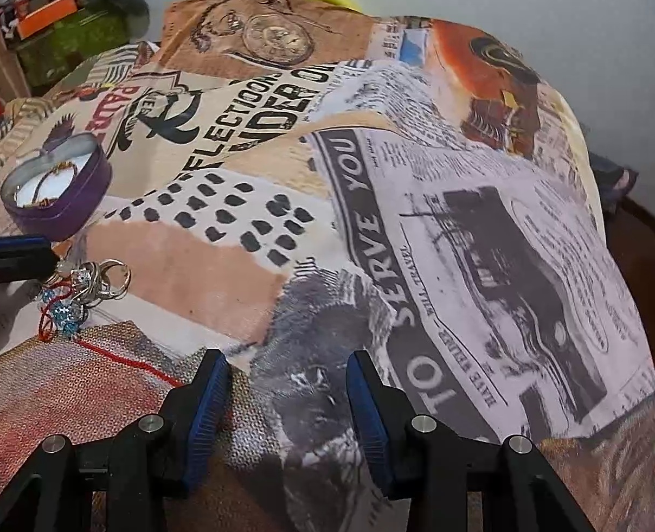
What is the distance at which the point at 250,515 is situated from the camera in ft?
0.253

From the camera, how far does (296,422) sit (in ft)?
0.352

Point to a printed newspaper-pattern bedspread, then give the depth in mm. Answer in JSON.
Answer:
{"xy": [455, 245], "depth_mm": 190}

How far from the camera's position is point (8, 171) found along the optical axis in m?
0.213

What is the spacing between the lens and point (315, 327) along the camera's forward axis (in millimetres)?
130

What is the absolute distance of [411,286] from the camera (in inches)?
6.53

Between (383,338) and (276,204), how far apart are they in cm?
8.4

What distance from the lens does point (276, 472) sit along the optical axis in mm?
93

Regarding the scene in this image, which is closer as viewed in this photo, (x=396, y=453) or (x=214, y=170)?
(x=396, y=453)

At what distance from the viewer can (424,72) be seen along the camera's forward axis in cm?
38.5

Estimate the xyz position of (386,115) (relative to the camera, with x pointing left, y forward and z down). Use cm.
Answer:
(-4.8, 23.9, -11.6)

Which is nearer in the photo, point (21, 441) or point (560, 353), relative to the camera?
point (21, 441)

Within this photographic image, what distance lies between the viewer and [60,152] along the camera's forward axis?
0.215 meters

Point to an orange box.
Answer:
[50,12]

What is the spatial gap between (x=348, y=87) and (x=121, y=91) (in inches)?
10.12

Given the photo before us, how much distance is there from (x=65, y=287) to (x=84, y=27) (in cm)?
164.5

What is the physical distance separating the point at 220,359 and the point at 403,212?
13.6cm

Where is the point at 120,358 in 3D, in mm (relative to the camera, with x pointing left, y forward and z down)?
(82, 111, 37)

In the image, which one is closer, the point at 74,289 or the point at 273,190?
the point at 74,289
